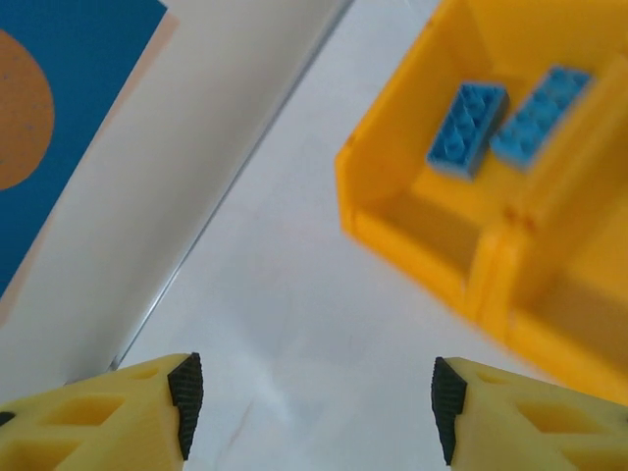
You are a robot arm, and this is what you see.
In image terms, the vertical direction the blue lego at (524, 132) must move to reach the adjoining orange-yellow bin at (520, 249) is down.
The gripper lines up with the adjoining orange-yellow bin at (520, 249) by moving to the right.
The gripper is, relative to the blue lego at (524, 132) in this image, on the left.
